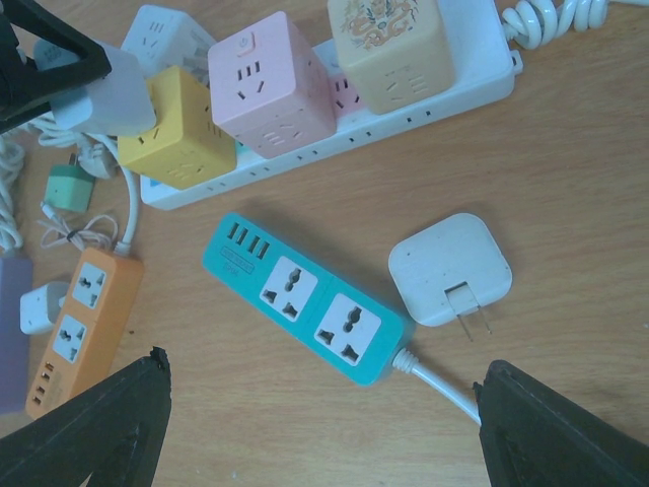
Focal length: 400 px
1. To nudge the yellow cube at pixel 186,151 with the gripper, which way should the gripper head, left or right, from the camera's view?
left
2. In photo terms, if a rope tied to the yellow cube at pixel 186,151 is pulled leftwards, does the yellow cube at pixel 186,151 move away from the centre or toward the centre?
away from the centre
